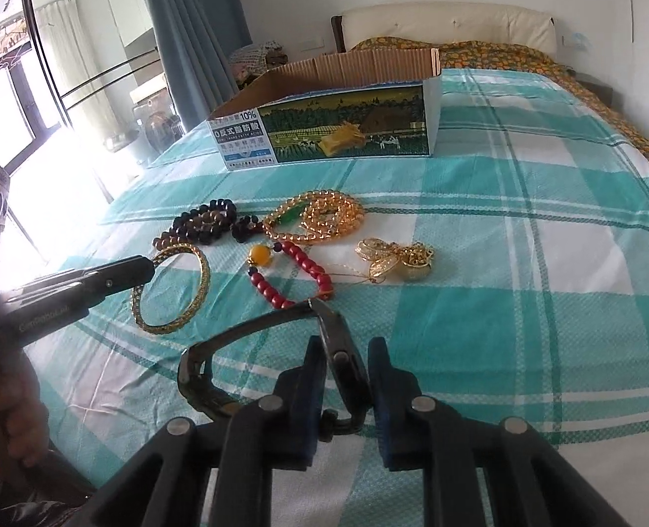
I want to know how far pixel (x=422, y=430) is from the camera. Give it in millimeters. 69
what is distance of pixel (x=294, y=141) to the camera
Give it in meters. 0.329
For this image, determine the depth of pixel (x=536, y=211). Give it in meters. 0.203
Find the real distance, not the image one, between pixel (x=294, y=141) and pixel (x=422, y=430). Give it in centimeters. 32.5
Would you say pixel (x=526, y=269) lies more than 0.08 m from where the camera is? Yes
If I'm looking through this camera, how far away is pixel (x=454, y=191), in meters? 0.244
